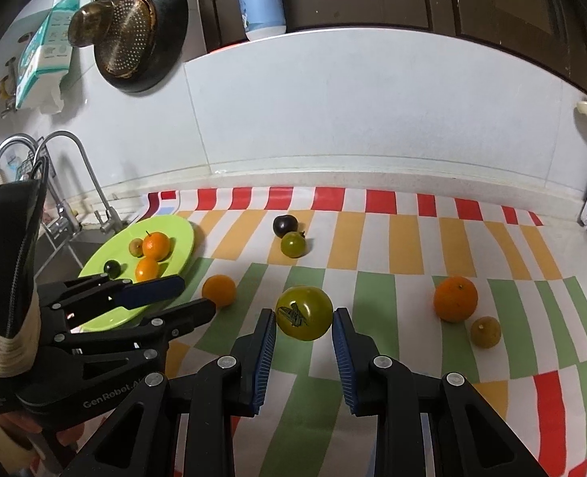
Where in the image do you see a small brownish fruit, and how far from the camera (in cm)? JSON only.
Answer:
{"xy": [485, 332], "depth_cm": 14.0}

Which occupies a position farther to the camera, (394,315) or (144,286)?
(394,315)

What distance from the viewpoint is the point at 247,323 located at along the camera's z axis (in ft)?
0.701

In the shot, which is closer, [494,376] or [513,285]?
[494,376]

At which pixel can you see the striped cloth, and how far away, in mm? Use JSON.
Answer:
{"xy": [380, 254], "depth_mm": 257}

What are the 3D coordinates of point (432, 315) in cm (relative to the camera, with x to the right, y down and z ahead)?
(12.3, 6.8, 18.7)

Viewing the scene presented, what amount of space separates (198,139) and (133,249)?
206 millimetres

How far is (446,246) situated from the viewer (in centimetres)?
25.1

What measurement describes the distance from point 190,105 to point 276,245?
27.1 centimetres

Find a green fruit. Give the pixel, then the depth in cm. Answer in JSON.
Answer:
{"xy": [293, 244], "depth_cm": 26.4}

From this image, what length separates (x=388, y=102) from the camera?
0.272 m

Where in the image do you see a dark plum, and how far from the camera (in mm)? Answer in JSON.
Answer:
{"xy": [285, 225], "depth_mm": 291}

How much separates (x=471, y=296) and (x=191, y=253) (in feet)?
1.053

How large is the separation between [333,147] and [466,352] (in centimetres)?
30.2

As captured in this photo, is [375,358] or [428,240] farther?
[428,240]

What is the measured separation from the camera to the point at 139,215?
44.3 centimetres

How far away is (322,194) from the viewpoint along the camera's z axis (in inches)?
13.99

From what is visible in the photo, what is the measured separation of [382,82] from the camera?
25.6 cm

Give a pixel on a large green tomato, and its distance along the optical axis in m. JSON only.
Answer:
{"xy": [304, 312], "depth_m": 0.111}

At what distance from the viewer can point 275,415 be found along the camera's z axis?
5.63 inches

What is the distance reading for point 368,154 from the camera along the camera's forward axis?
1.074 feet

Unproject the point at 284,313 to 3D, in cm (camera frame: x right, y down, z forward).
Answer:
(-0.4, 3.5, 11.3)
